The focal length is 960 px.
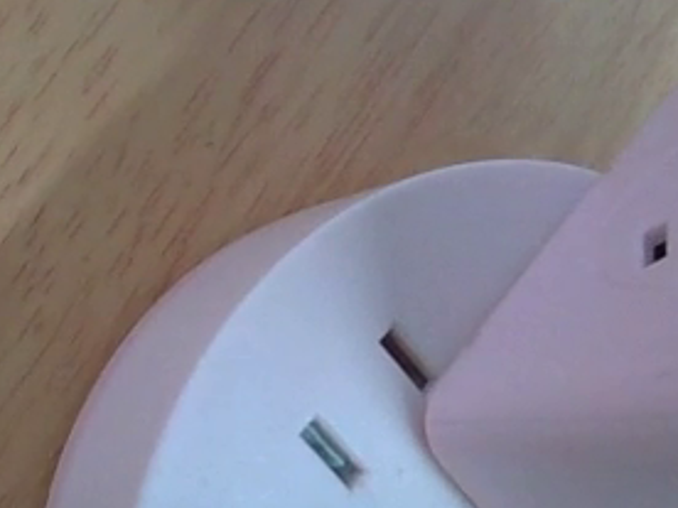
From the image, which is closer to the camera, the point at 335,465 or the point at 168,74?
the point at 335,465

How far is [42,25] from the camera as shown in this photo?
0.112 metres

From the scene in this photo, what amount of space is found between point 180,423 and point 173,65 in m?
0.053

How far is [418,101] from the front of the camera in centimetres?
13.8

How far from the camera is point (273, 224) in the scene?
116mm

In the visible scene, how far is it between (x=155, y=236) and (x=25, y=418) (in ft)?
0.088

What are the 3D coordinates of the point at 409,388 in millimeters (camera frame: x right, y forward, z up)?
(7, 97, -14)

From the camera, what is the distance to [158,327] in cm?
10.4

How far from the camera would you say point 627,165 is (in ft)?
0.357

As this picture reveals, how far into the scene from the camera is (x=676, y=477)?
0.072 meters

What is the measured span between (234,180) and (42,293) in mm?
29

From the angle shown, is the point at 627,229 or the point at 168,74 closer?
the point at 627,229

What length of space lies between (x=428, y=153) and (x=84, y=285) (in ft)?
0.174

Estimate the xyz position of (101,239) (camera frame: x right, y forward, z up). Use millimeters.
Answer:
(-28, 112, 2)

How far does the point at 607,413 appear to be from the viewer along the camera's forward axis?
0.077 metres

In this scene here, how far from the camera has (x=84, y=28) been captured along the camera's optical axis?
114 millimetres

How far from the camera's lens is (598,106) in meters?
0.156

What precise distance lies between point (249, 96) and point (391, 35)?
0.024 metres

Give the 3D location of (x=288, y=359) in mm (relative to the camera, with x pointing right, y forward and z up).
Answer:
(-5, 90, -10)
